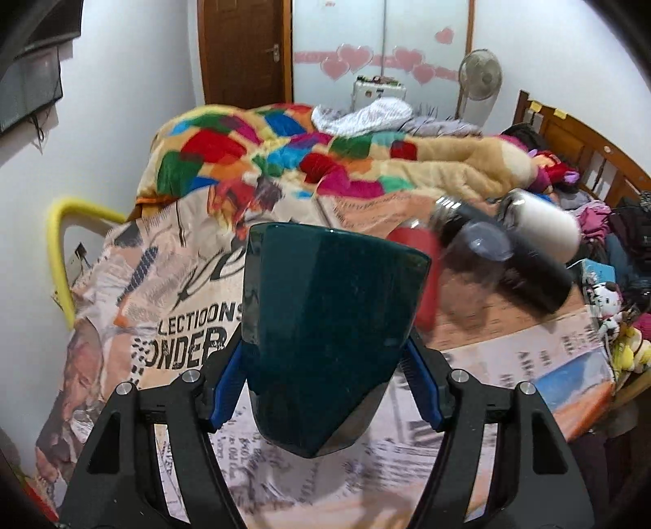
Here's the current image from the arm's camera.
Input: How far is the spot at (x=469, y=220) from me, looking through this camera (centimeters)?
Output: 24.8 cm
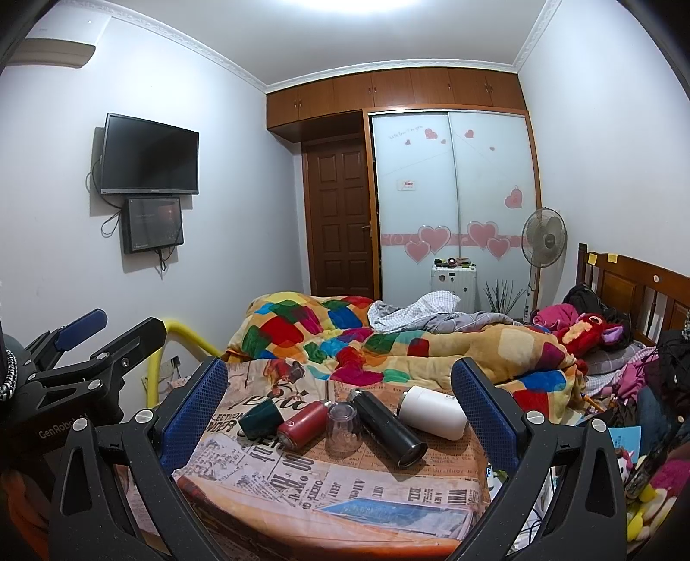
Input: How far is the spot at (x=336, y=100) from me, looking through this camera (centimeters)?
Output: 205.8 cm
